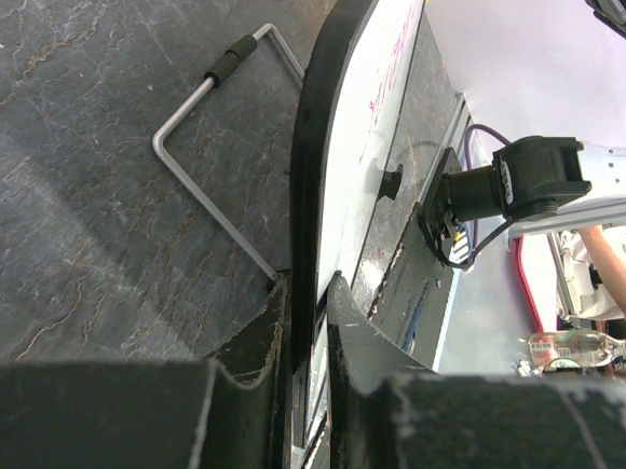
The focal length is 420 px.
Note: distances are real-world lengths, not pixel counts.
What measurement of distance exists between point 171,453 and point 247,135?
0.244 meters

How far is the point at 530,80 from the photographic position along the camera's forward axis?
0.693 m

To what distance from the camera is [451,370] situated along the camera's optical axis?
1.523 ft

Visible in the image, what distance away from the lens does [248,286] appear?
239 mm

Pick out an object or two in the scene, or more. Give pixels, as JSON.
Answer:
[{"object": "bent wire stand", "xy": [185, 110]}]

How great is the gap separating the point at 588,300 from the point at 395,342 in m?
1.315

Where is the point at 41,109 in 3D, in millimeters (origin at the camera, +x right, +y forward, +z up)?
(-106, 165, 49)

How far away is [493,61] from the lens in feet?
2.273

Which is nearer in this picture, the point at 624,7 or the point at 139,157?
the point at 139,157

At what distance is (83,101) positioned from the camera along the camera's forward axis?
17.9cm

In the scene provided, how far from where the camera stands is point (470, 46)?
689 millimetres

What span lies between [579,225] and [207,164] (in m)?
0.771

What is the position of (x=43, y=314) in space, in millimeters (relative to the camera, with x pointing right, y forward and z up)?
(-97, 153, -29)

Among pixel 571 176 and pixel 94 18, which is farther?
pixel 571 176

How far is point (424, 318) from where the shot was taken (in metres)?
0.429

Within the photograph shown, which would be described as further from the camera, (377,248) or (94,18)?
(377,248)

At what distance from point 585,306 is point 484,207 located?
116.5cm

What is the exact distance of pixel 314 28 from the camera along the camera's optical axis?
354mm
